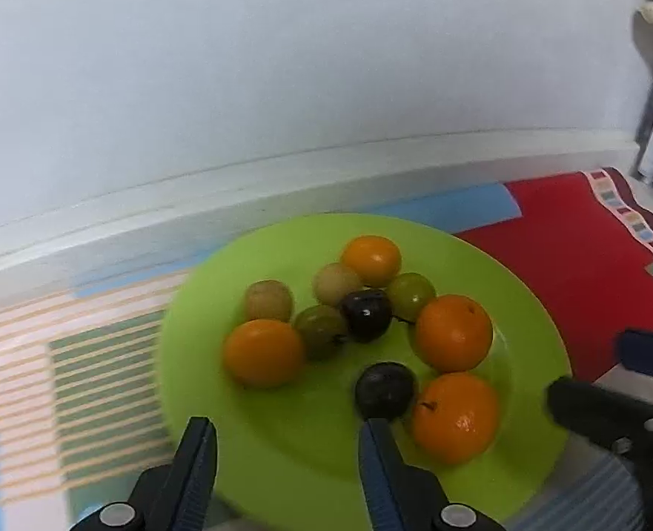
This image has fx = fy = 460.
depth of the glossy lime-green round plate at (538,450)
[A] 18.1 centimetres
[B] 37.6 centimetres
A

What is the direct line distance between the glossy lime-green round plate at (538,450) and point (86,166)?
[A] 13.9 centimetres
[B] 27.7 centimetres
B

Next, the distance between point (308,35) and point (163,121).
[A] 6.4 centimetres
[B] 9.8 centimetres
B

